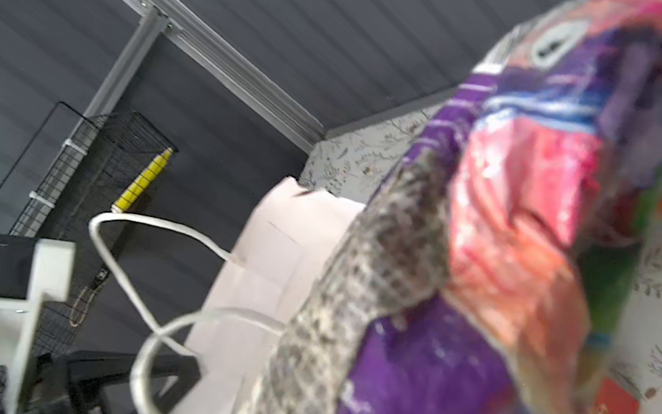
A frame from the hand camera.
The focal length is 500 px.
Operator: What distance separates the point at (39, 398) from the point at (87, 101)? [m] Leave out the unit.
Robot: 0.596
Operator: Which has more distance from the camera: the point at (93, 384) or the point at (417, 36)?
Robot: point at (417, 36)
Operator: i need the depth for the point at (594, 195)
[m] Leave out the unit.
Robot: 0.076
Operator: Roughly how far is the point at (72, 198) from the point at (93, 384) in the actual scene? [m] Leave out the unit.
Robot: 0.510
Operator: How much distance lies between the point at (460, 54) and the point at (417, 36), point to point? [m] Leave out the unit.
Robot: 0.064
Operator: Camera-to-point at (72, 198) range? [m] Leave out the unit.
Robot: 0.708
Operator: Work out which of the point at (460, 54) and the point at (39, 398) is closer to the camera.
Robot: point at (39, 398)
